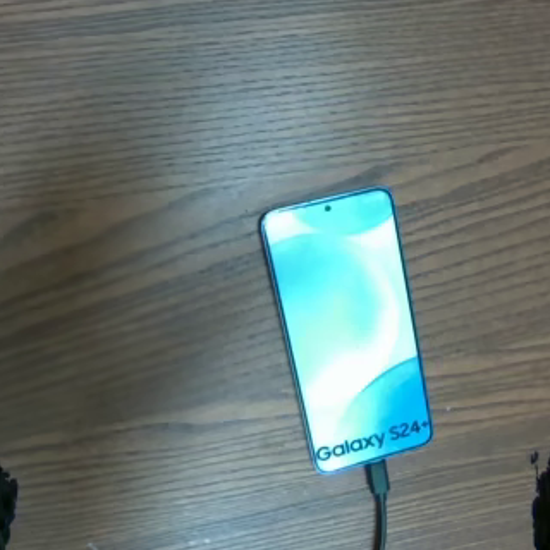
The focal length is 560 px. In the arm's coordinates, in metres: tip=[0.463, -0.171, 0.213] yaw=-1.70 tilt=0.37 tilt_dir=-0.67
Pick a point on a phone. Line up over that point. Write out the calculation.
Phone: at (330, 236)
Going straight down, the gripper lands at: (198, 296)
Offset right in the image: about 0.071 m
Offset up in the image: about 0.033 m
Image right, in the arm's axes = (cos(yaw), sin(yaw)) = (cos(-1.70), sin(-1.70)) = (-0.129, -0.992)
Image up, in the arm's axes = (-sin(yaw), cos(yaw)) = (0.992, -0.129)
Move = offset right * image right + offset up * image up = 0.071 * (-0.129, -0.992) + 0.033 * (0.992, -0.129) = (0.024, -0.075) m
Goal = tip + move = (0.463, -0.171) + (0.024, -0.075) = (0.487, -0.246) m
Distance to move = sqrt(0.024^2 + (-0.075)^2) = 0.079 m
Lined up before the move (within 0.02 m)? 0.079 >= 0.02, so no
